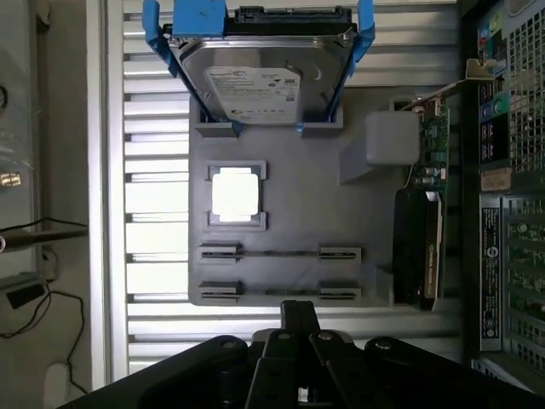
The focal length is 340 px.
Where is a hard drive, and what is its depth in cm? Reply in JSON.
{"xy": [255, 89], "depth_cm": 23.1}
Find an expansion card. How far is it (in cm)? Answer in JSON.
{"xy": [419, 247], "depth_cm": 25.0}
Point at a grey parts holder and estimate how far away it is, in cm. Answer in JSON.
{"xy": [299, 204], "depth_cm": 31.9}
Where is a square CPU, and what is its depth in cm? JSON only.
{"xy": [234, 195], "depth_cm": 30.7}
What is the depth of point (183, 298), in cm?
33.0
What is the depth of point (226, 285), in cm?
30.5
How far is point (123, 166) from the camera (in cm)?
33.5
